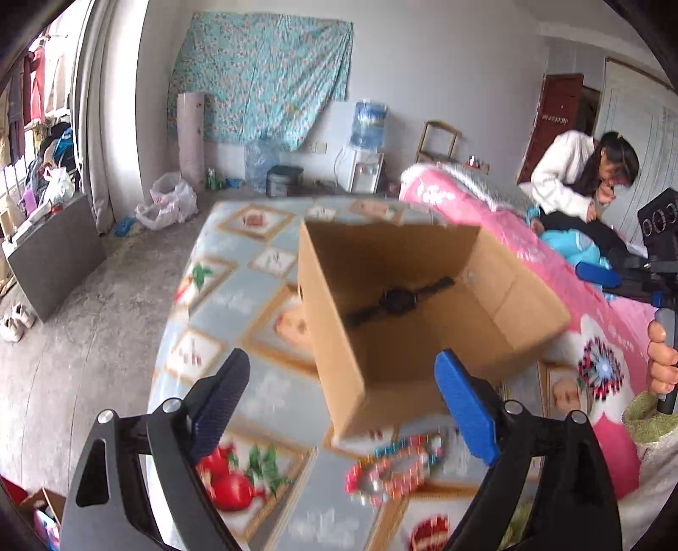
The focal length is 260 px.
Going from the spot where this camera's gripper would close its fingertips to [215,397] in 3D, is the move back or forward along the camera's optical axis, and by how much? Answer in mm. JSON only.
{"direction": "back", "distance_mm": 54}

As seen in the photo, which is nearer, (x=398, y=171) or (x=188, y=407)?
(x=188, y=407)

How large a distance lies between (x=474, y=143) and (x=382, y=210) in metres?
2.30

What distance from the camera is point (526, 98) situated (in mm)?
1767

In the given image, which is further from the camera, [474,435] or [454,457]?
[454,457]

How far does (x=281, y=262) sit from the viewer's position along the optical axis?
42.0 cm

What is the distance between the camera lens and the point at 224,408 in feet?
0.27

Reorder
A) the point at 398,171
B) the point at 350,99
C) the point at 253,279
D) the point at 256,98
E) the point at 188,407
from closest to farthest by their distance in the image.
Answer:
the point at 188,407 < the point at 253,279 < the point at 256,98 < the point at 350,99 < the point at 398,171

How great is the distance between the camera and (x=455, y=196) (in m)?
0.75

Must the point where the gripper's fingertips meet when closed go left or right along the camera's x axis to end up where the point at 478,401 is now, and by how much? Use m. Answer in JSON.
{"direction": "right", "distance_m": 0.047}

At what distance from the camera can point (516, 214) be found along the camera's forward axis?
826 millimetres

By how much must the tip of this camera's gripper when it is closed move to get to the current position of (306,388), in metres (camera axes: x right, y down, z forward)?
(-0.035, 0.075, 0.130)

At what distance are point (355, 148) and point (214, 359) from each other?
1932mm

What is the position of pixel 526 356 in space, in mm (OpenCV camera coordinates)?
(213, 80, 233)

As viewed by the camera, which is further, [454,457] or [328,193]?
[328,193]

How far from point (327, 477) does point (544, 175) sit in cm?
123.0

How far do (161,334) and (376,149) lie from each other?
1.87 m

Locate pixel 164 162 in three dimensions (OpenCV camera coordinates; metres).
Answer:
(-1.290, -0.909, 1.444)

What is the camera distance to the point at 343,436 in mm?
216

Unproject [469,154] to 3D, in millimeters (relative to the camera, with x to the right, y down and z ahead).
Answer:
(1327, -1341, 2178)

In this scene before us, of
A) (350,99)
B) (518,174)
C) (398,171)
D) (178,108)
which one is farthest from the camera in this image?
(518,174)

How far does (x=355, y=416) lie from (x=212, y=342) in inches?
7.79

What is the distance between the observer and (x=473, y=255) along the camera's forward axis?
411 mm

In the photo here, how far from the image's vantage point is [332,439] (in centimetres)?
22.2

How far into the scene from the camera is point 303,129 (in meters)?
1.75

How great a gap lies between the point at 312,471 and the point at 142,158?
5.946 feet

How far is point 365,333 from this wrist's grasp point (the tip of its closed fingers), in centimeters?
20.0
